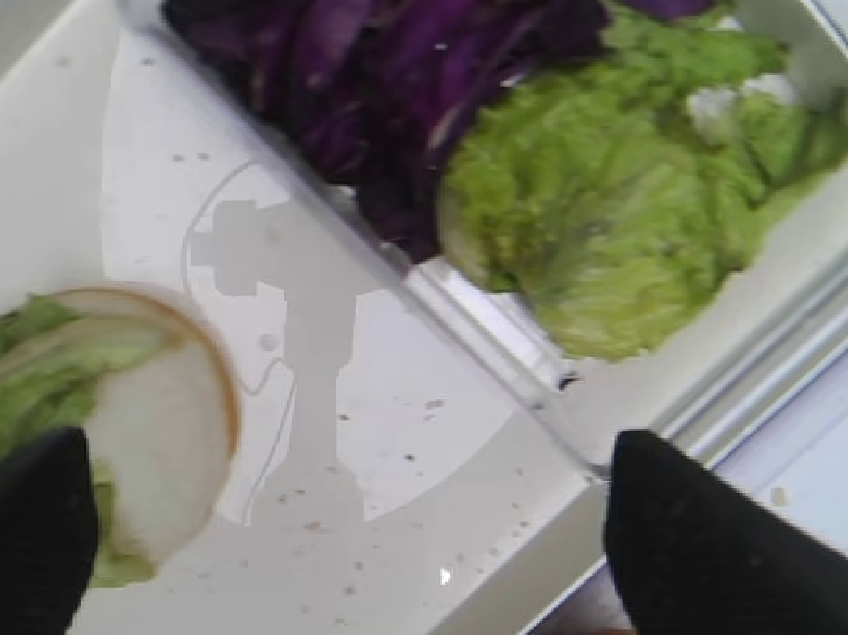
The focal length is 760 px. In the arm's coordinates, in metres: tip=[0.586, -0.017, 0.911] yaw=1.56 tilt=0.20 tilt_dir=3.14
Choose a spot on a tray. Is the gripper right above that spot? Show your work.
Tray: pixel (697, 390)
Where the gripper would land: (349, 306)
Offset right in the image ≈ 0.120 m
Offset up in the image ≈ -0.030 m
Image right, in the arm's axes = (cos(yaw), sin(yaw)) = (cos(1.56), sin(1.56)) = (0.011, 1.000)
Image up, in the arm's axes = (-sin(yaw), cos(yaw)) = (-1.000, 0.011)
Move = offset right · image right + offset up · image up = 0.120 · (0.011, 1.000) + (-0.030) · (-1.000, 0.011) = (0.031, 0.120) m
New position = tip + move = (0.586, -0.017) + (0.031, 0.120) = (0.617, 0.103) m
Distance to move = √(0.031² + 0.120²) = 0.124 m
Lined up (within 0.02 m)? 0.124 ≥ 0.02, so no
